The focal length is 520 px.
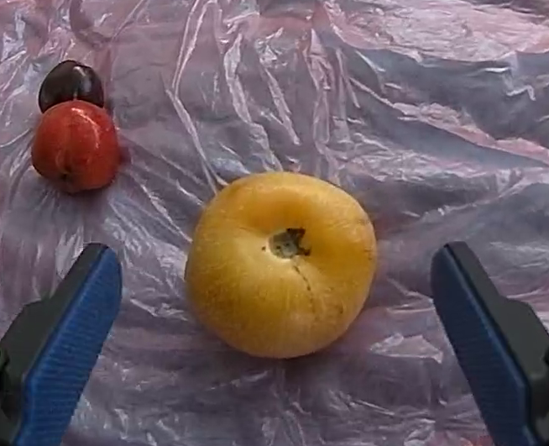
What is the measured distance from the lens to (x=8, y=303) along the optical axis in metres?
0.158

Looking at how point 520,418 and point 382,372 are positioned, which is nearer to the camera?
point 520,418

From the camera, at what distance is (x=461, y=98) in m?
0.175

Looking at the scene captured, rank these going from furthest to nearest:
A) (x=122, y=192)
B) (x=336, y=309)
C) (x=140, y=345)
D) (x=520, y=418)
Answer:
(x=122, y=192) > (x=140, y=345) > (x=336, y=309) > (x=520, y=418)

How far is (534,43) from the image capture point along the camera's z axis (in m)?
0.179

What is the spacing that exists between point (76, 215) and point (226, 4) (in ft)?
0.397

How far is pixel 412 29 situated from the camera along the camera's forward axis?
19.3cm

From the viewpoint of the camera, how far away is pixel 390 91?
18.0cm

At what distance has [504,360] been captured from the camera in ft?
0.255

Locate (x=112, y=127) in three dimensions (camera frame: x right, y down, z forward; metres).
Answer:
(-0.059, -0.033, 0.180)

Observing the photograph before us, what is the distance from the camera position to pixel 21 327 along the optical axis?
8.6cm

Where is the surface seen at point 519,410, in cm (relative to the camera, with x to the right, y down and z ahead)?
(3.7, 3.1, 7.0)

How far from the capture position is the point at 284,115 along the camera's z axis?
183 mm

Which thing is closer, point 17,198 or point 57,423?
point 57,423

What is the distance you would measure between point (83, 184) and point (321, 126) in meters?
0.087

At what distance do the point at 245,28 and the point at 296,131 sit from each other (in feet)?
0.211

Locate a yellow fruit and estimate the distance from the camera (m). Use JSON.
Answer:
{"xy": [281, 265], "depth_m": 0.129}

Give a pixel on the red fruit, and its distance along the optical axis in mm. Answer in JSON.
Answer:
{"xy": [75, 148], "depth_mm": 168}

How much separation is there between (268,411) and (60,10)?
226mm
